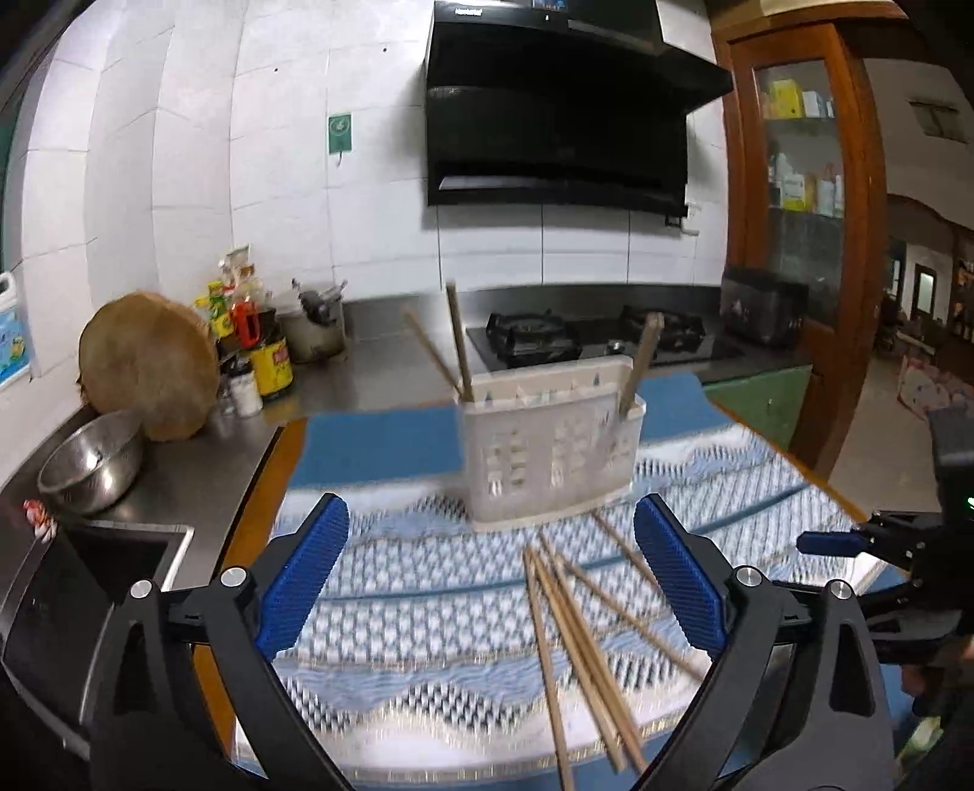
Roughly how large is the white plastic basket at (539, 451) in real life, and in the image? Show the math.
Real size: about 16.2 cm
Edge pixels: (545, 365), (563, 516)
Size in pixels = sqrt((563 - 545)^2 + (516 - 365)^2) = 152 px
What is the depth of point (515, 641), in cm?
25.3
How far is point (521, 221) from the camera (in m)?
1.090
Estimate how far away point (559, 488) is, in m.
0.368
